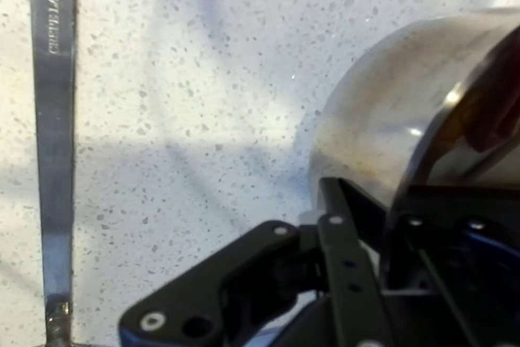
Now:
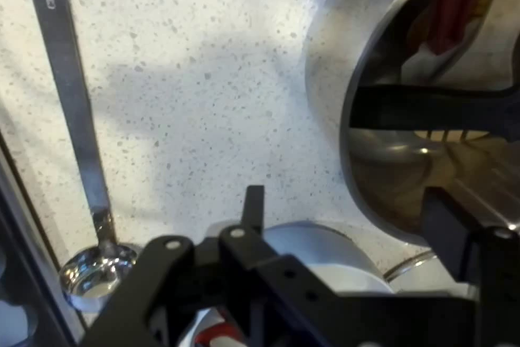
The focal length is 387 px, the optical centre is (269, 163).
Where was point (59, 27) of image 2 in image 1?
[56, 75]
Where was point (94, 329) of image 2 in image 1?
on the gripper
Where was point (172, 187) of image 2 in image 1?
[155, 276]
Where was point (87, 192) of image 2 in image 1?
[46, 275]
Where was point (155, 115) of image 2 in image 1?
[150, 187]
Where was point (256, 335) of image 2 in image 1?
on the gripper
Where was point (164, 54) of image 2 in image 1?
[174, 119]
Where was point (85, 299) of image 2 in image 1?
out of view
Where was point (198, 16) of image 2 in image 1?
[219, 82]
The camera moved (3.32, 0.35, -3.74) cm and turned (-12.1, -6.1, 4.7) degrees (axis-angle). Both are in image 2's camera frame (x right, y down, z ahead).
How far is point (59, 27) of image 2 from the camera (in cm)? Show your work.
Same point in image 1: (56, 75)
Lens distortion: small
With the camera's turn undone = (56, 75) rotated by (12.1, 6.1, -4.7) degrees = (85, 8)
Parallax in x = 85 - 59 = 26 px
Pixels from centre = 85 - 269 = -184 px
Depth = (focal length * move right - pixels from centre * move ahead) / parallax = (387 * 3.32 - (-184) * (-3.74)) / 26 = (1284.84 - 688.16) / 26 = 596.68 / 26 = 22.9 cm
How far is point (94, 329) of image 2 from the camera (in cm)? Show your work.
Same point in image 1: it moves with the camera, so can't triangulate
Depth: about 8.2 cm
